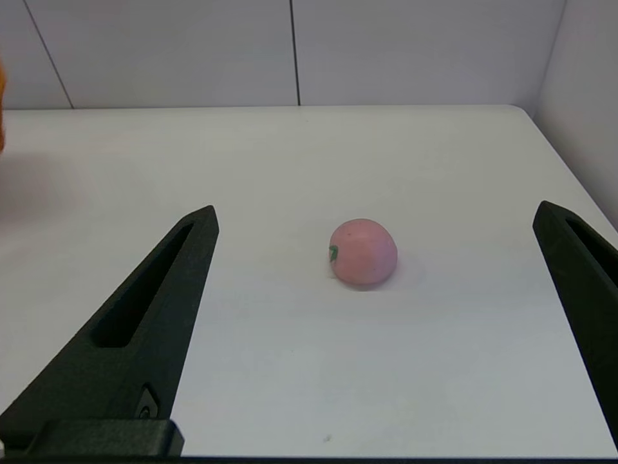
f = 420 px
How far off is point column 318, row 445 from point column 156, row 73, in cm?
64.0 cm
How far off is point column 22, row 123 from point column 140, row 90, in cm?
20.2 cm
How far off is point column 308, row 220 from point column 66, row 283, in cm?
24.2 cm
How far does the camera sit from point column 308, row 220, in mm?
458 mm
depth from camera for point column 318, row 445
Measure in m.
0.266 m
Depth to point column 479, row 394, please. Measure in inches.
11.1 in
